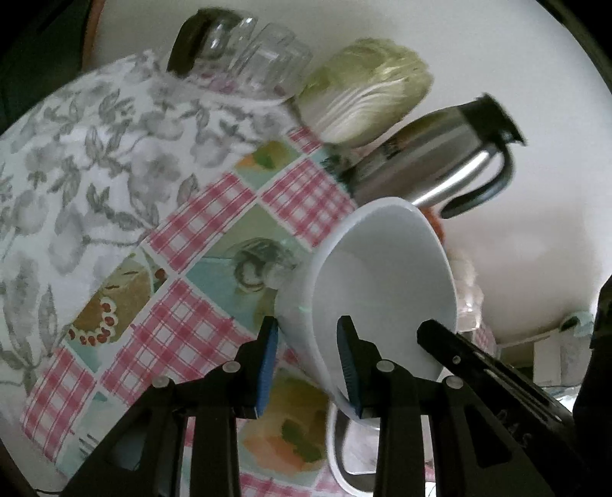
Operator: depth of pixel (330,271)
(in cm) Just the number.
Robot: 14.6
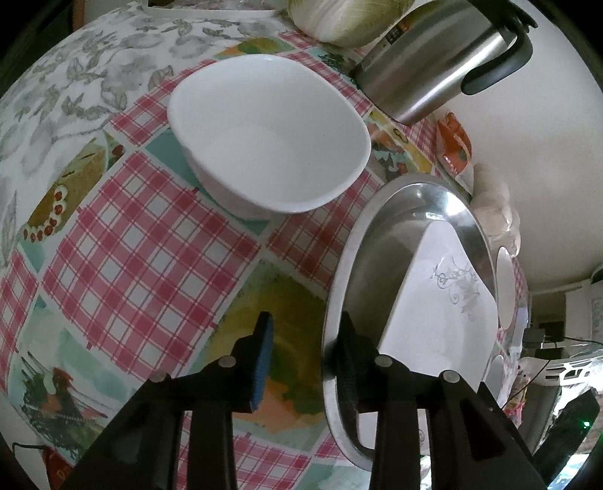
Operator: depth of pixel (432,261)
(in cm) Just the number.
Robot: 15.8
